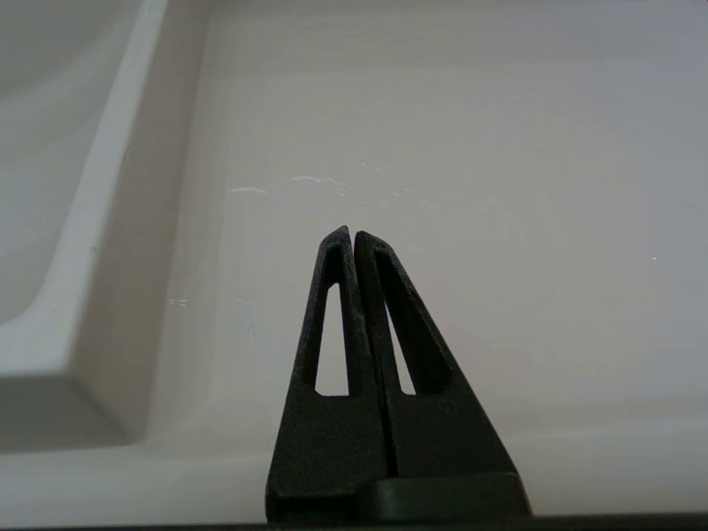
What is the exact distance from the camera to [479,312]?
216 mm

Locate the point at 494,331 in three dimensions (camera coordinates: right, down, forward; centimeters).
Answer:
(6.0, 2.9, 21.0)

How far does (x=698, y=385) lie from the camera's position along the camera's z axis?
0.196m

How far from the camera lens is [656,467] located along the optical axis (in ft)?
0.577

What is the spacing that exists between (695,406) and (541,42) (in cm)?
26.9

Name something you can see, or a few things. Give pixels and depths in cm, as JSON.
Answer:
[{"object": "counter", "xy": [474, 148], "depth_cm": 28.2}]

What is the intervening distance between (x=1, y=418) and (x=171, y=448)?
0.058 meters

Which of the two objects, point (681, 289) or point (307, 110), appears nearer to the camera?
point (681, 289)

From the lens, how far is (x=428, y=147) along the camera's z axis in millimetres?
283

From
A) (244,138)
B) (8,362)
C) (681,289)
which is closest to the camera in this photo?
(8,362)

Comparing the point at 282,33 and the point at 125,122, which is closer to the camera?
the point at 125,122

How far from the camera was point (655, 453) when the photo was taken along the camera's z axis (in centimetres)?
17.9

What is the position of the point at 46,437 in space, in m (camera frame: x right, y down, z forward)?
(-0.114, 0.064, 0.167)

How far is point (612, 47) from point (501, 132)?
0.134 meters

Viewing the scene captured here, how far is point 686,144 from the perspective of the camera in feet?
0.933

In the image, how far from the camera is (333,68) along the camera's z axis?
1.089ft

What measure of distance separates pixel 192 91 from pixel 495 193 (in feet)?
0.651

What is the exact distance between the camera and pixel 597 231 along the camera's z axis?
0.805 ft
